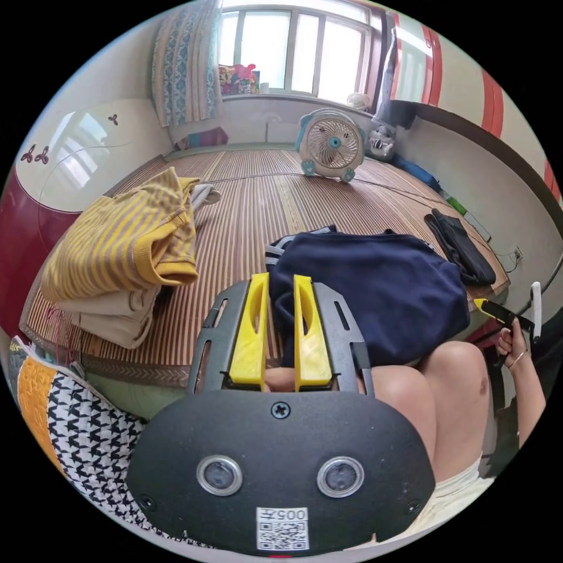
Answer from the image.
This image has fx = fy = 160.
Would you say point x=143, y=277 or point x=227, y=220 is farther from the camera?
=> Point x=227, y=220 sits farther back.
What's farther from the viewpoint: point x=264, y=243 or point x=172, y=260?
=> Point x=264, y=243 is more distant.
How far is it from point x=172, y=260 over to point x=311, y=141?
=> About 72.5 centimeters.
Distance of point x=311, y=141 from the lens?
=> Somewhere near 54.8 centimeters.
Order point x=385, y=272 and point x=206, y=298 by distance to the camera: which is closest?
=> It looks like point x=206, y=298 is nearer.
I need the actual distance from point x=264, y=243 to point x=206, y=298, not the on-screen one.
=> Estimated: 17.7 centimeters.
